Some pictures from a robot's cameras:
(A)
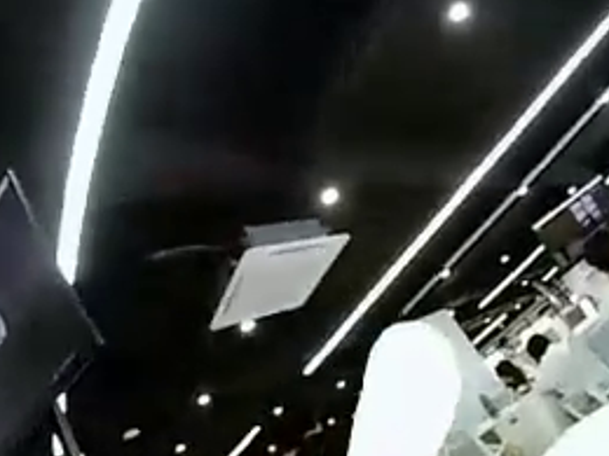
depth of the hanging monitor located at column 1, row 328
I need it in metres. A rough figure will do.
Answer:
0.7 m.
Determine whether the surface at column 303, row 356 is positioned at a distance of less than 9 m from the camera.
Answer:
Yes.
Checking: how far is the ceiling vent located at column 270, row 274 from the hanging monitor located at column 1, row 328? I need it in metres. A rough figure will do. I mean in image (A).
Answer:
2.8 m.
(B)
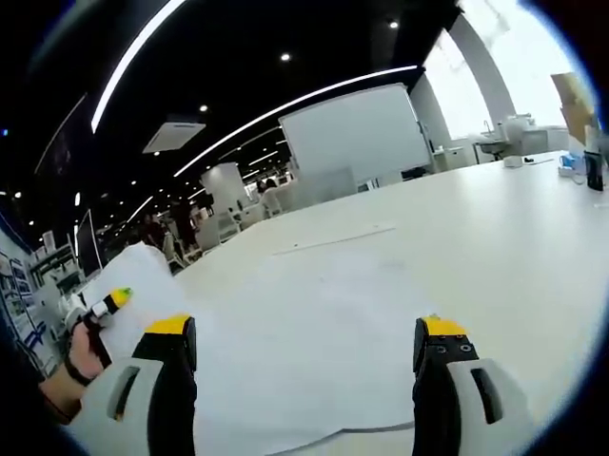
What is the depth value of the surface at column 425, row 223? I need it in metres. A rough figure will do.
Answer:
0.4 m.
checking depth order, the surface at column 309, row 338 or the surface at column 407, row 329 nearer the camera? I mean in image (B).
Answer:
The surface at column 407, row 329.
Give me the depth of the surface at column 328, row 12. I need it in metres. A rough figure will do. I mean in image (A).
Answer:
2.5 m.
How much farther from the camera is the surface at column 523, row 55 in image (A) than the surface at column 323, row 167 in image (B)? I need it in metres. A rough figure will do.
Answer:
2.2 m.
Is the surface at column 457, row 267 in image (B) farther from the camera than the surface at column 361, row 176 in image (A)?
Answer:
No.
